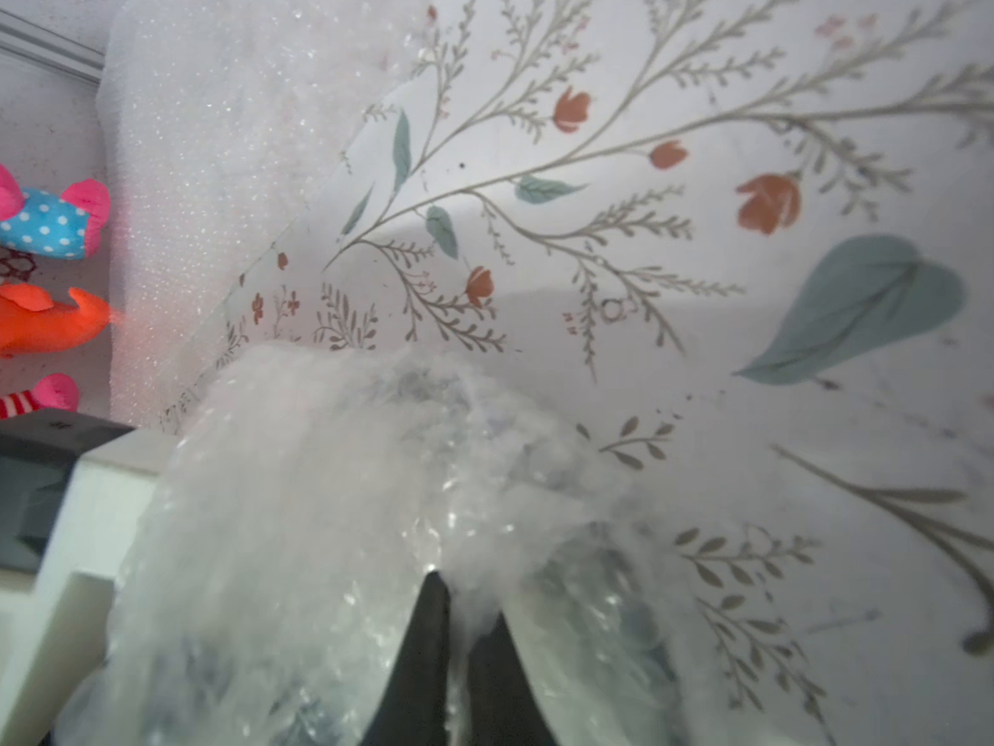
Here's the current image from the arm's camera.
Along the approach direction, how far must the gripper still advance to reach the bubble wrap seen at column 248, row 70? Roughly 245 millimetres ahead of the tips.
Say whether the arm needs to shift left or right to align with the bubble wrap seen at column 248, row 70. Pretty sure it's left.
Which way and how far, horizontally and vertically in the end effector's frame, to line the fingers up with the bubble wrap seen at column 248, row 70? Move the gripper 132 millimetres to the left and 117 millimetres up.
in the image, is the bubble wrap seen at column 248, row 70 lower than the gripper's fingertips No.
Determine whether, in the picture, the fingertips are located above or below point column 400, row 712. In the picture, the fingertips are above point column 400, row 712.
